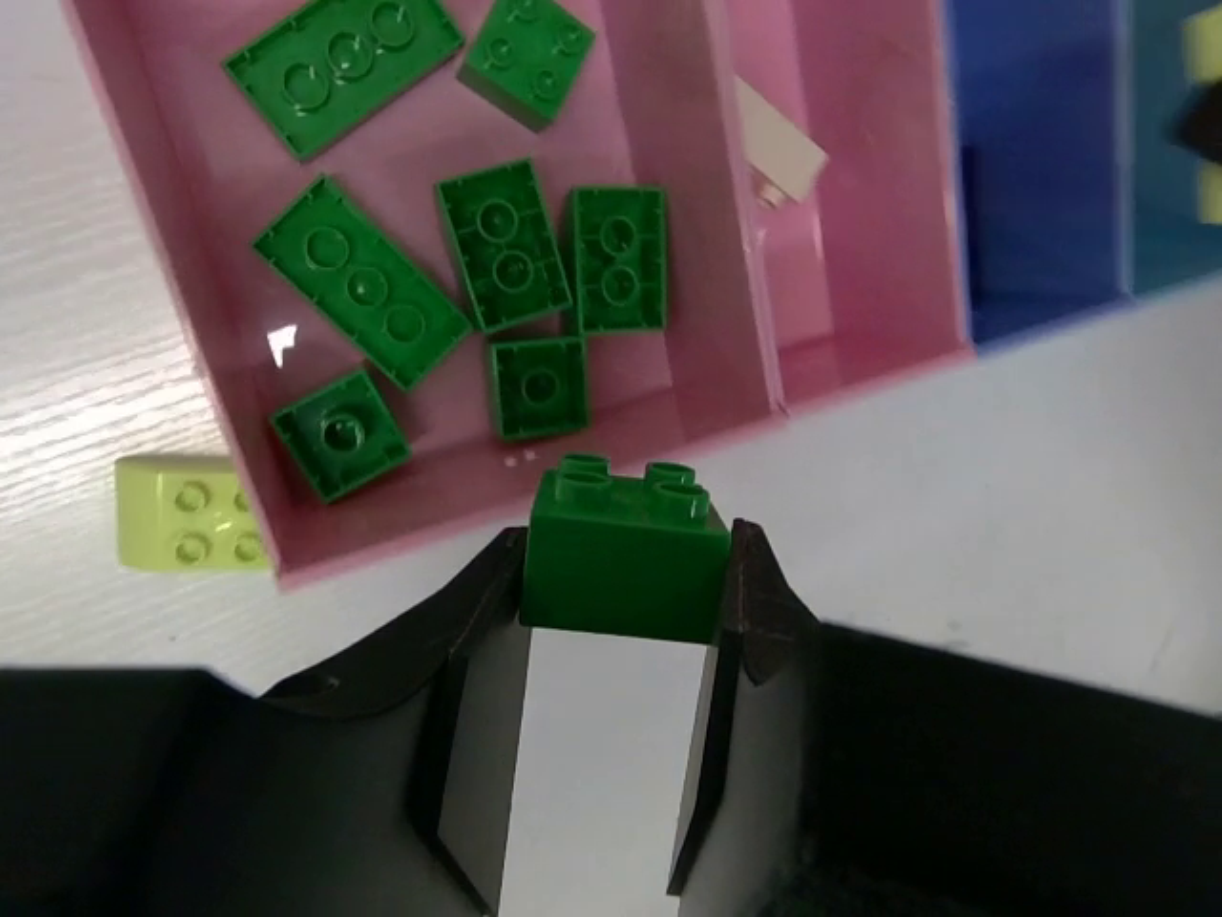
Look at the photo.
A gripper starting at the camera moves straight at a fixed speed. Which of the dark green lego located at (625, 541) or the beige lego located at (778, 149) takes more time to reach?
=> The beige lego
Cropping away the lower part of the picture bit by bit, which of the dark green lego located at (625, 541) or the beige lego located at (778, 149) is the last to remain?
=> The beige lego
